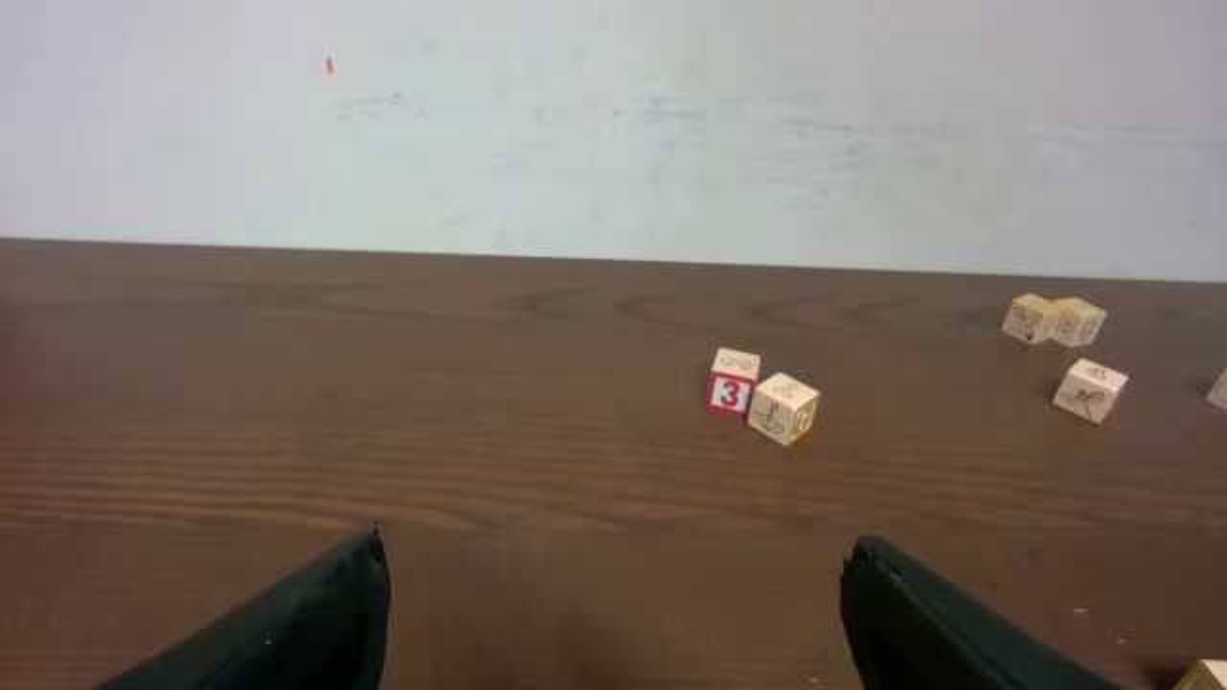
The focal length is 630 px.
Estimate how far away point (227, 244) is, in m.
0.596
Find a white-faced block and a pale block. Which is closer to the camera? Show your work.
White-faced block: pixel (787, 399), depth ≈ 38.0 cm
Pale block: pixel (1028, 324), depth ≈ 52.0 cm
Depths: 38.0 < 52.0
Closer to the camera: white-faced block
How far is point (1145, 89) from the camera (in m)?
0.556
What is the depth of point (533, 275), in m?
0.580
